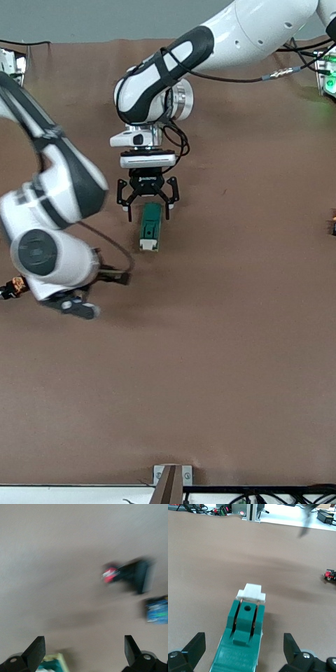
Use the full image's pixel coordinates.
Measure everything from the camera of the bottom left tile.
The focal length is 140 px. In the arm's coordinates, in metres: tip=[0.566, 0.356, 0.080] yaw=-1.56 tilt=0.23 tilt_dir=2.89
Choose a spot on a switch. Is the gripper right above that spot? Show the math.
Switch: at (52, 663)
Spot straight below the gripper: (89, 608)
Error right in the picture ~ -0.071 m
Error up in the picture ~ -0.108 m
Picture right, in the arm's axes = (cos(yaw), sin(yaw)) = (cos(-1.56), sin(-1.56)) = (0.011, -1.000)
Picture up, in the arm's axes = (-sin(yaw), cos(yaw)) = (1.000, 0.011)
Move = error right * picture right + error up * picture up = -0.071 * (0.011, -1.000) + (-0.108) * (1.000, 0.011) = (-0.109, 0.070) m
New position = tip + move = (0.566, 0.356) + (-0.109, 0.070) = (0.457, 0.426) m
Length of the move = sqrt((-0.109)**2 + 0.070**2) = 0.130 m
Lined up (within 0.02 m)? 0.130 >= 0.02, so no
